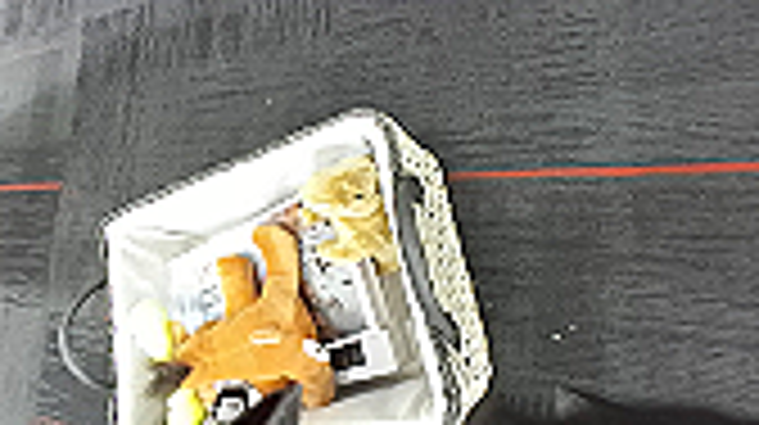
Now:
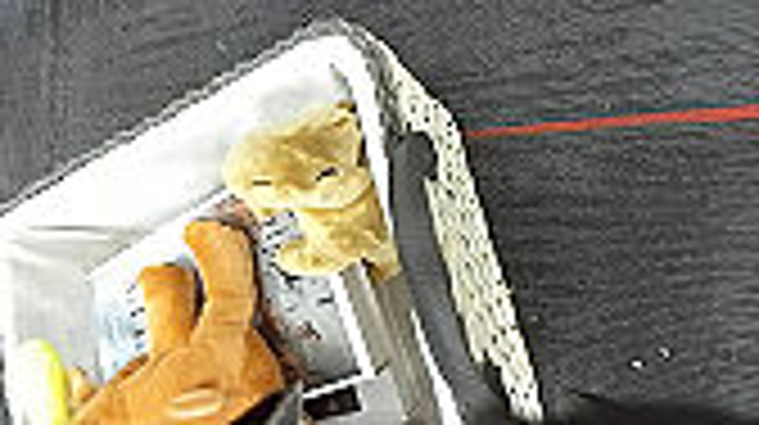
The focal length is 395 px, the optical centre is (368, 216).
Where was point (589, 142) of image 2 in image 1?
[528, 185]
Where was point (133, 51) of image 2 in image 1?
[198, 99]
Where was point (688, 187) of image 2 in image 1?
[590, 219]
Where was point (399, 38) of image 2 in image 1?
[403, 107]
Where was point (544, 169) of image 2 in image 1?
[498, 202]
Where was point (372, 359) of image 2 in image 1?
[376, 318]
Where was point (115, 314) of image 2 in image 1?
[186, 293]
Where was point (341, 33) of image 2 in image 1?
[368, 116]
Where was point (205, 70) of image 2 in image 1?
[256, 117]
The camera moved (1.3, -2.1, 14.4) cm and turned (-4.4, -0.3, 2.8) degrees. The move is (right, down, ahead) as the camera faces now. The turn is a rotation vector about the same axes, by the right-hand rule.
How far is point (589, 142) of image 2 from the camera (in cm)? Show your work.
Match in image 1: (528, 185)
Lens distortion: small
Without the rotation = (528, 185) rotated by (4.4, 0.3, -2.8) degrees = (530, 146)
Shift in x = 530 - 589 = -59 px
Pixels from centre = 530 - 368 = 162 px
Depth = (focal length * move right - pixels from centre * move ahead) / shift = (395 * 1.3 - 162 * 14.4) / (-59) = (513.5 - 2332.8) / (-59) = -1819.3 / (-59) = 30.8 cm
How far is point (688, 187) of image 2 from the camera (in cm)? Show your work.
Match in image 1: (590, 219)
Lens distortion: small
Without the rotation = (590, 219) rotated by (4.4, 0.3, -2.8) degrees = (593, 178)
Shift in x = 593 - 688 = -95 px
Pixels from centre = 593 - 368 = 225 px
Depth = (focal length * move right - pixels from centre * move ahead) / shift = (395 * 1.3 - 225 * 14.4) / (-95) = (513.5 - 3240) / (-95) = -2726.5 / (-95) = 28.7 cm
